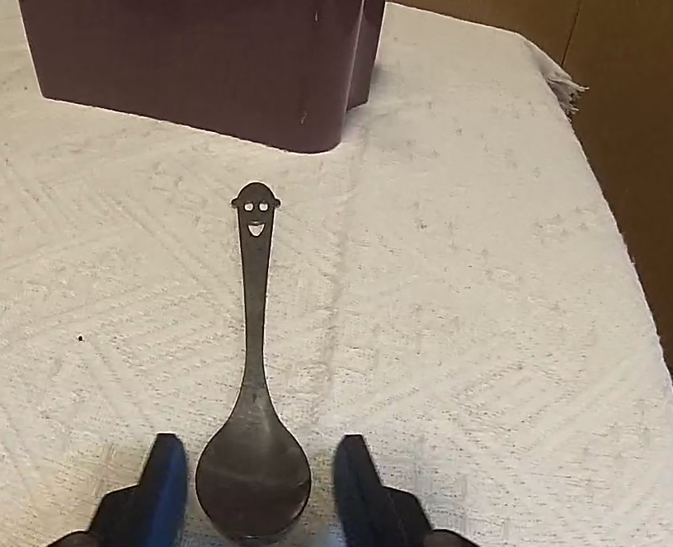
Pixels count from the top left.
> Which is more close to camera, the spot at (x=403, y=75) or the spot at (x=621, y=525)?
spot at (x=621, y=525)
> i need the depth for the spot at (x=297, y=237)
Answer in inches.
7.2
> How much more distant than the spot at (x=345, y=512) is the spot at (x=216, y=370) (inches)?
1.5
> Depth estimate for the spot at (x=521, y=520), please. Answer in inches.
4.8
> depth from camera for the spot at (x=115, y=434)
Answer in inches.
4.8
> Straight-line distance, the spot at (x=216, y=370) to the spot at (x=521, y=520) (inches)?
3.8
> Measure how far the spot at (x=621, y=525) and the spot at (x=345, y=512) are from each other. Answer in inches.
3.6
